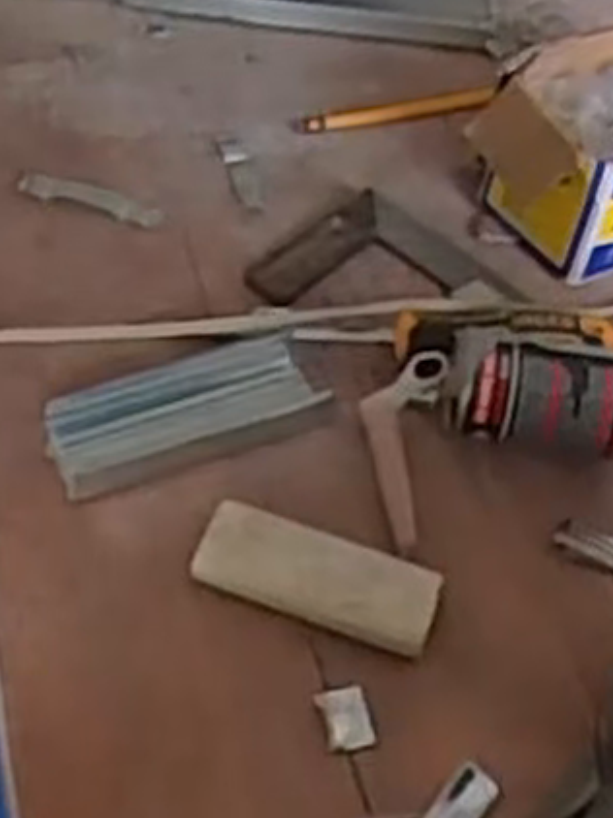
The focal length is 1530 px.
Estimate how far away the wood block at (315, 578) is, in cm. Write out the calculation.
Edges: (200, 538), (434, 622)
Physical size ≈ 10.9 cm
Size in the image = sqrt((434 - 200)^2 + (622 - 538)^2) = 249 px
Depth = focal length * physical size / size in the image = 1530 * 10.9 / 249 = 67.0 cm
